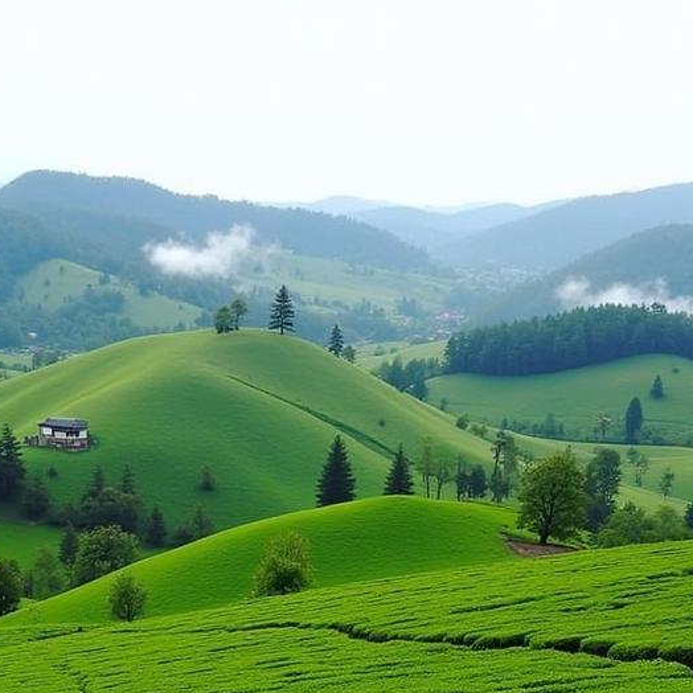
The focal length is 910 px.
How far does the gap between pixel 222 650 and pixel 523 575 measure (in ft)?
69.1

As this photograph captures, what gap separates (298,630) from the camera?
49673 millimetres

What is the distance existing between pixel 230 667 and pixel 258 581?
3516cm

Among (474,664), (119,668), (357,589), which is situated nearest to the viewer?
(474,664)

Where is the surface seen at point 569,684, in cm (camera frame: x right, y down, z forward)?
(737, 1141, 3086)

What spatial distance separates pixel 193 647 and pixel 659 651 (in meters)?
24.5

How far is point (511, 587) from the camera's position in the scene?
52823 mm

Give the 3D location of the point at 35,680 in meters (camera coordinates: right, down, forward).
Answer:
(-15.50, 16.72, 42.85)

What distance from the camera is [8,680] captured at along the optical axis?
43.7 metres

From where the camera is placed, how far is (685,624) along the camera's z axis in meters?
36.1

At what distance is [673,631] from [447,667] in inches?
334

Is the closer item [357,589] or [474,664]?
[474,664]

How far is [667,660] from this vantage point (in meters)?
32.6

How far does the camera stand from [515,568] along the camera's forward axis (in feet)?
209

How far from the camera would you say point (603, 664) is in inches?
1299

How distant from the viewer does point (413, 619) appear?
47373 millimetres

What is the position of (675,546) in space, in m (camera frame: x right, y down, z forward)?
(21.03, 13.23, 61.19)

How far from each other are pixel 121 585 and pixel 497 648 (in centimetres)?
4447

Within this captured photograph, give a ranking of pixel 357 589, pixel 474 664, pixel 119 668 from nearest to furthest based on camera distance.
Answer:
pixel 474 664
pixel 119 668
pixel 357 589

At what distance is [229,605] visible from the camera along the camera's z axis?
68751mm

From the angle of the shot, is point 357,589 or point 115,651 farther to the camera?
point 357,589

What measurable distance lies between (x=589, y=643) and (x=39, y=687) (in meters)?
24.9
